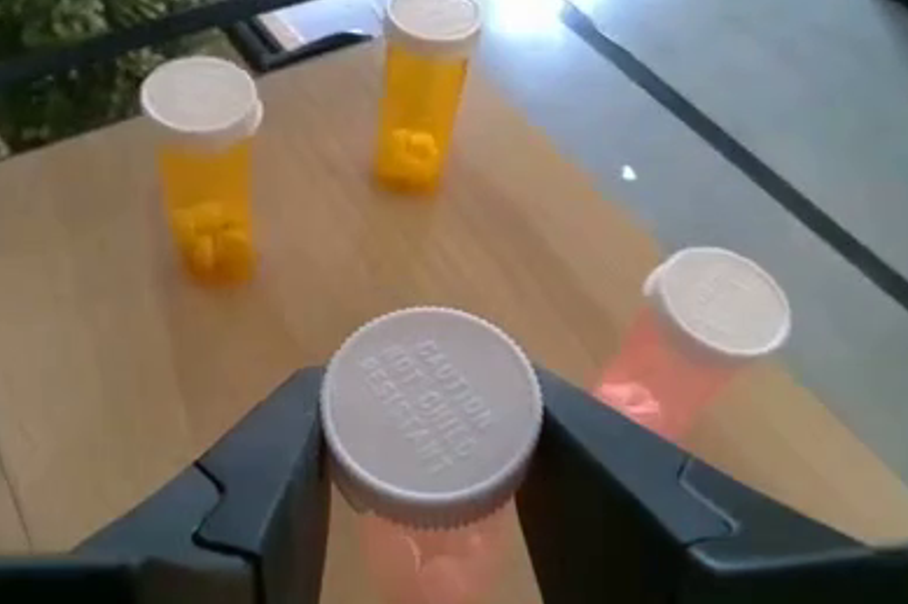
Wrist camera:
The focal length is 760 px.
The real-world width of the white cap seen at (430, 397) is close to 2.5 cm.
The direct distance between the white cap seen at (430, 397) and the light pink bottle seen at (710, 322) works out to 8.3 cm.
